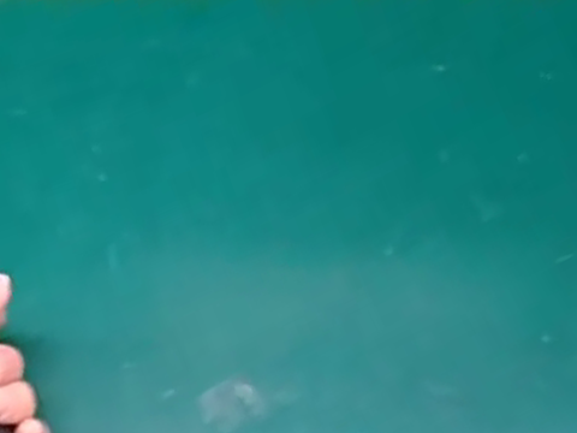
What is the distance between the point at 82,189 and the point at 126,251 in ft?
0.13

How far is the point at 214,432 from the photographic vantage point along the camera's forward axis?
1.150ft

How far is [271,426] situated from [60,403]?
8.5 cm

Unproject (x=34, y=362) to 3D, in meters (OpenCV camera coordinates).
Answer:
(-0.106, 0.061, 0.365)

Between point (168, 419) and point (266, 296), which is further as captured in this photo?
point (266, 296)

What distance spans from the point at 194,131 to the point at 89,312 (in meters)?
0.10

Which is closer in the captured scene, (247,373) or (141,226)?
(247,373)

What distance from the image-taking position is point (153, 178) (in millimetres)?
416

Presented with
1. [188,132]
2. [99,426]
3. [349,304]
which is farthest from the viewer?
[188,132]

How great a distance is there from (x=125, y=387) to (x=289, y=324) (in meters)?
0.07

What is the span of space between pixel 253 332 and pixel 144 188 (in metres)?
0.09

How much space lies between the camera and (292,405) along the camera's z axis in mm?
361

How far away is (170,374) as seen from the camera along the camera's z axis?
0.36 metres

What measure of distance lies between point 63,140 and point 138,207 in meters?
0.06

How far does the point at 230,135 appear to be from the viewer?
1.423ft

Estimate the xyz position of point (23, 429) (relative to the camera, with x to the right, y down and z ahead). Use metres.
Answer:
(-0.091, 0.074, 0.304)

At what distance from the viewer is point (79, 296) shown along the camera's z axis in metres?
0.38

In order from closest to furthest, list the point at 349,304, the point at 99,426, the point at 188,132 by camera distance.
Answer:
the point at 99,426 → the point at 349,304 → the point at 188,132

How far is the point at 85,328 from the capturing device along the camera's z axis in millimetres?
375

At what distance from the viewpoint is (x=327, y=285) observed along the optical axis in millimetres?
392

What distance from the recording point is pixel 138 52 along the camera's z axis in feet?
1.48

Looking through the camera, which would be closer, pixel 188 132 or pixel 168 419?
pixel 168 419

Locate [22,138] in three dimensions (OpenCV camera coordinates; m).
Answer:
(-0.130, -0.038, 0.427)
